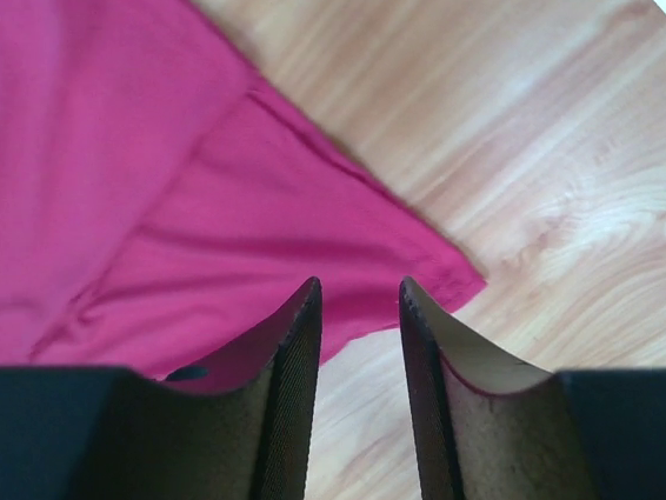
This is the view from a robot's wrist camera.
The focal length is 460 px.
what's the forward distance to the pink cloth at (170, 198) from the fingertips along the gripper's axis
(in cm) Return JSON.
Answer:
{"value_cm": 9.2}
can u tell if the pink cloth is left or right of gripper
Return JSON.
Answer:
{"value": "left"}
